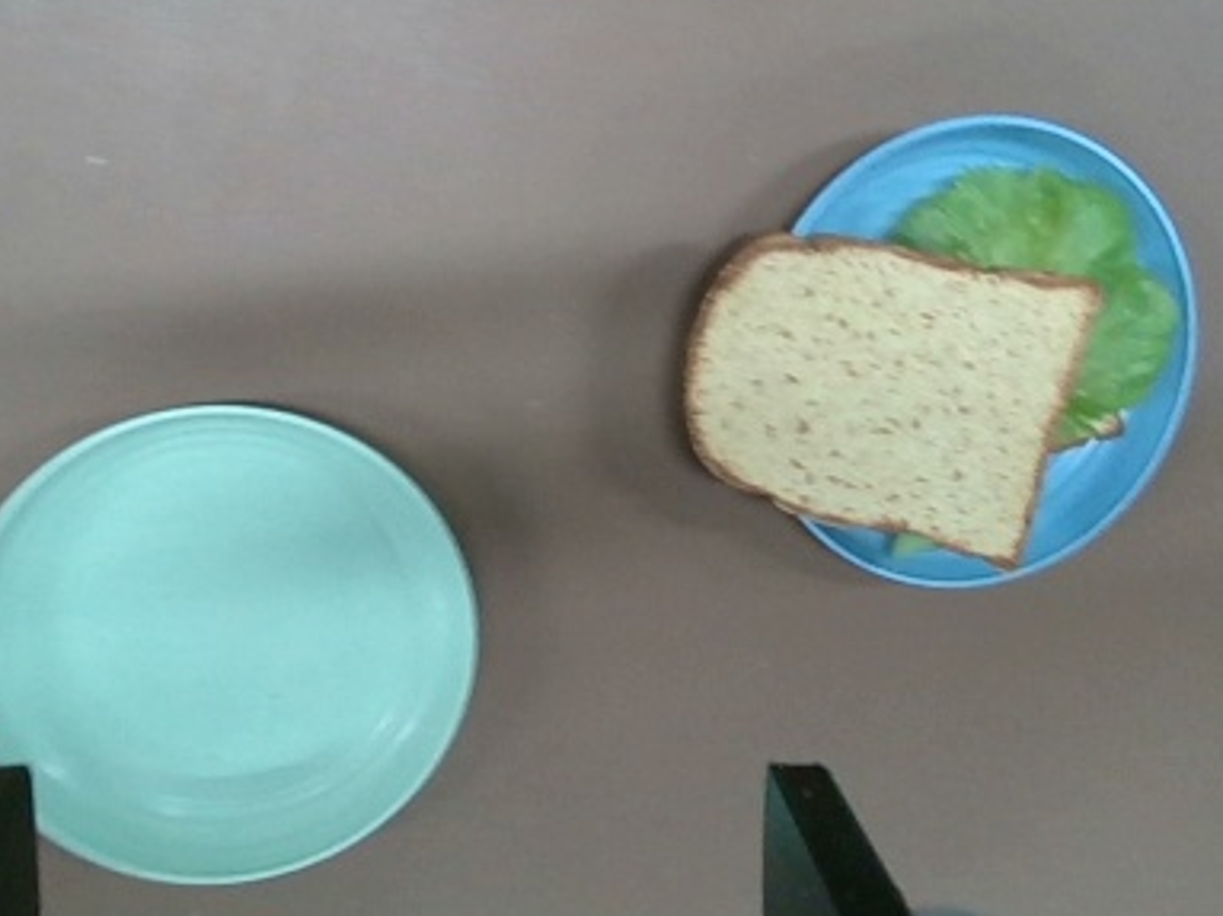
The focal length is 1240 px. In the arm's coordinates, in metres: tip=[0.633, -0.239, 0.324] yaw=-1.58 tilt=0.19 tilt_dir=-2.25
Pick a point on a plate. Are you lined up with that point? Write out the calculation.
Plate: pixel (212, 627)
Spot straight below the gripper: (331, 312)
Gap right in the picture ≈ -0.054 m
Gap up in the picture ≈ -0.125 m
Picture right, in the arm's axes = (cos(yaw), sin(yaw)) = (cos(-1.58), sin(-1.58)) = (-0.009, -1.000)
Picture up, in the arm's axes = (-sin(yaw), cos(yaw)) = (1.000, -0.009)
Move = gap right × picture right + gap up × picture up = -0.054 × (-0.009, -1.000) + (-0.125) × (1.000, -0.009) = (-0.125, 0.055) m
Target = tip + move = (0.633, -0.239) + (-0.125, 0.055) = (0.508, -0.184) m
Length of the move = √((-0.125)² + 0.055²) = 0.137 m
Lined up (within 0.02 m)? 0.137 ≥ 0.02, so no
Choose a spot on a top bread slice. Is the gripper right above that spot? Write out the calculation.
Top bread slice: pixel (873, 387)
Spot straight below the gripper: (331, 312)
Gap right in the picture ≈ 0.205 m
Gap up in the picture ≈ -0.029 m
Picture right, in the arm's axes = (cos(yaw), sin(yaw)) = (cos(-1.58), sin(-1.58)) = (-0.009, -1.000)
Picture up, in the arm's axes = (-sin(yaw), cos(yaw)) = (1.000, -0.009)
Move = gap right × picture right + gap up × picture up = 0.205 × (-0.009, -1.000) + (-0.029) × (1.000, -0.009) = (-0.031, -0.205) m
Target = tip + move = (0.633, -0.239) + (-0.031, -0.205) = (0.602, -0.444) m
Length of the move = √((-0.031)² + (-0.205)²) = 0.207 m
Lined up (within 0.02 m)? 0.207 ≥ 0.02, so no
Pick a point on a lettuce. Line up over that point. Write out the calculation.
Lettuce: pixel (1042, 221)
Spot straight below the gripper: (331, 312)
Gap right in the picture ≈ 0.289 m
Gap up in the picture ≈ 0.029 m
Picture right, in the arm's axes = (cos(yaw), sin(yaw)) = (cos(-1.58), sin(-1.58)) = (-0.009, -1.000)
Picture up, in the arm's axes = (-sin(yaw), cos(yaw)) = (1.000, -0.009)
Move = gap right × picture right + gap up × picture up = 0.289 × (-0.009, -1.000) + 0.029 × (1.000, -0.009) = (0.026, -0.289) m
Target = tip + move = (0.633, -0.239) + (0.026, -0.289) = (0.659, -0.528) m
Length of the move = √(0.026² + (-0.289)²) = 0.290 m
Lined up before moving (within 0.02 m)? 0.290 ≥ 0.02, so no
